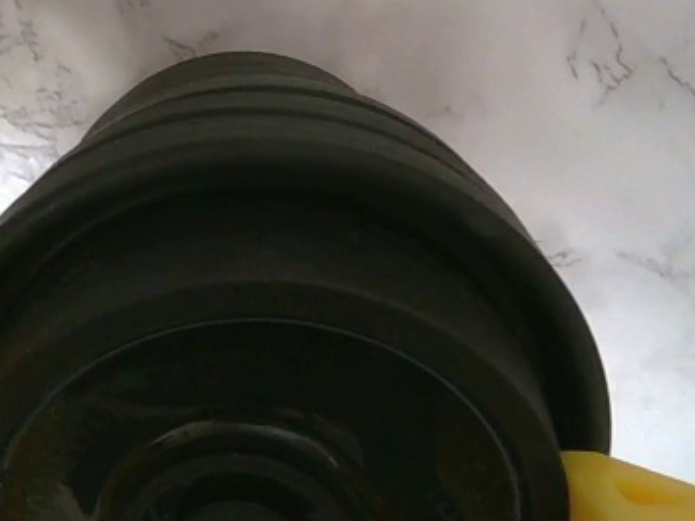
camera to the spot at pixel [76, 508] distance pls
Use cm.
~8 cm.
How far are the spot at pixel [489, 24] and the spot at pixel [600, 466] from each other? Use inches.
~5 in.
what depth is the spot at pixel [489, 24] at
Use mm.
~193 mm.
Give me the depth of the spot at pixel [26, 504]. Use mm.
~83 mm.
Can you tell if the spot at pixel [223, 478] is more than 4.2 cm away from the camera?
Yes.
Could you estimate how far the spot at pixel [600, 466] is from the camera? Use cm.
~9 cm.
